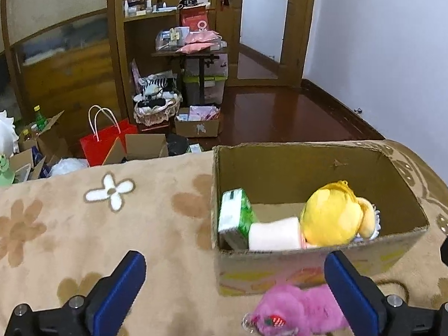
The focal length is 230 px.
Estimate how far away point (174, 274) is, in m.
0.264
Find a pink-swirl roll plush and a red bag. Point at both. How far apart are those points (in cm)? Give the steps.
Pink-swirl roll plush: pixel (276, 236), depth ≈ 21.2 cm
Red bag: pixel (107, 138), depth ≈ 74.1 cm
Difference across the image ≈ 56.5 cm
Depth difference = 74.1 - 21.2 = 52.9 cm
Total distance = √(difference across the image² + depth difference²) = √(56.5² + 52.9²) = 77.4 cm
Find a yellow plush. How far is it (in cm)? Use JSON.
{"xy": [331, 220], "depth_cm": 23.0}
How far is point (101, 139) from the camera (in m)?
0.735
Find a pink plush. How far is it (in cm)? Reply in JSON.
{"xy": [298, 312], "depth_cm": 19.7}
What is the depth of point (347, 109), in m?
1.566
